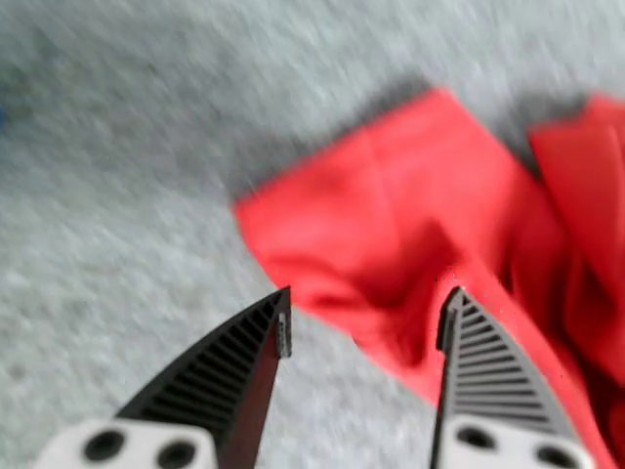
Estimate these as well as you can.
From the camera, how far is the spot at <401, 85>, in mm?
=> about 160 millimeters
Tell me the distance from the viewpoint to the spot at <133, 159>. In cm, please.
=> about 15.5 centimeters
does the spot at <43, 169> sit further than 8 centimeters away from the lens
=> yes
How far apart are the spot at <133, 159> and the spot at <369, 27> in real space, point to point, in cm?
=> about 9.5 centimeters
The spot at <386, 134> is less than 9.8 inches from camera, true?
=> yes
